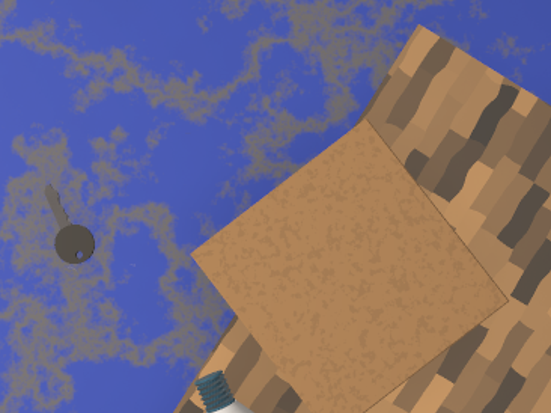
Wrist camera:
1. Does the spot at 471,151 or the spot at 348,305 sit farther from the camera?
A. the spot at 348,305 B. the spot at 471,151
B
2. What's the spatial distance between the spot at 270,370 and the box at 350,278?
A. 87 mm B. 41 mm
A
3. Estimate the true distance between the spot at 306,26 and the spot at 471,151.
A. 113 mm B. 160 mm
A
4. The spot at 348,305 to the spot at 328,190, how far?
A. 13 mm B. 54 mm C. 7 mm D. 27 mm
B
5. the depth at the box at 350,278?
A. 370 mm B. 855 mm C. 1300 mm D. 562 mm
A
